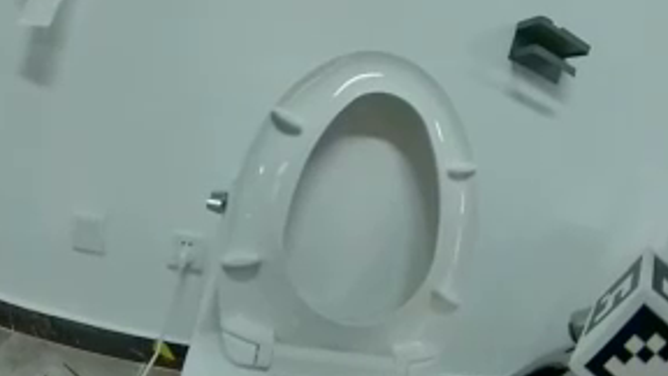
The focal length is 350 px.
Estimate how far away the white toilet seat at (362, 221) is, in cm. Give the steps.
Actual size ≈ 34.2 cm
Endpoints: (232, 193), (472, 245)
Size in the image = √((472 − 232)² + (245 − 193)²) = 246 px
Depth = focal length × actual size / size in the image = 350 × 34.2 / 246 = 48.7 cm
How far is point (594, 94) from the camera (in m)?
0.841
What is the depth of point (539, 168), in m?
0.884
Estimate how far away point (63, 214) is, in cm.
71.4
